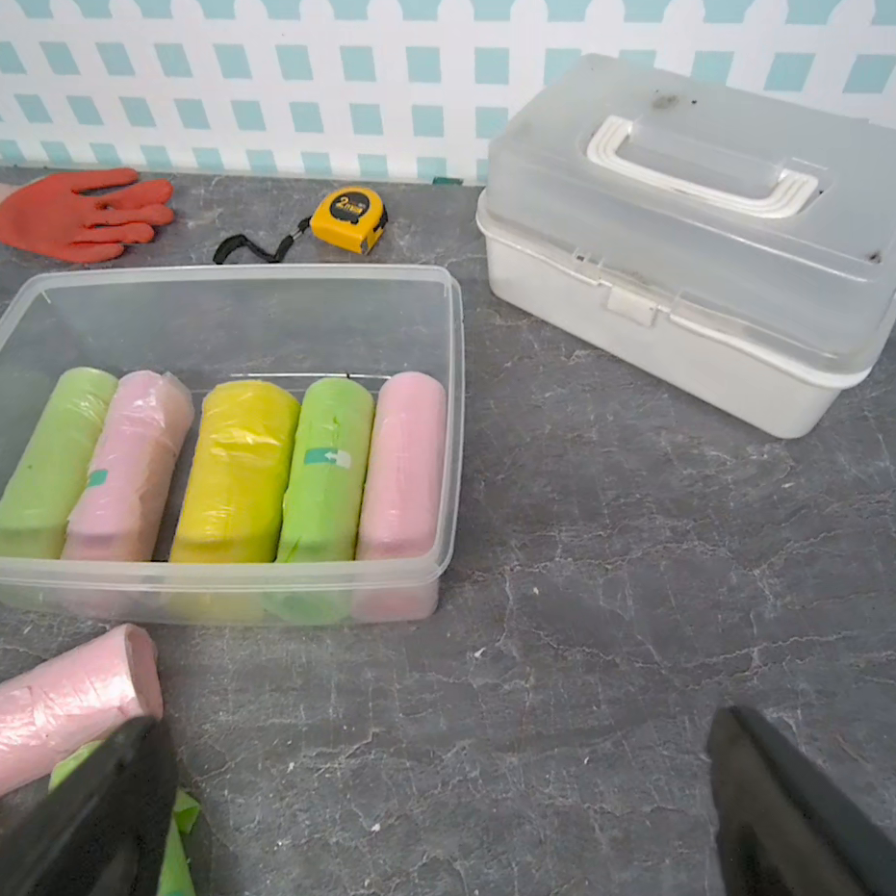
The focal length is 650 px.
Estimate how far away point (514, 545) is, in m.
0.404
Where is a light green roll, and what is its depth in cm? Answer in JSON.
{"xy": [40, 495], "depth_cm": 38.9}
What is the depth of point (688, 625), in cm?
36.8
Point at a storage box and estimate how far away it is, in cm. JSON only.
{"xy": [702, 221], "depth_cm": 37.5}
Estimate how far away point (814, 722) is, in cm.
33.6
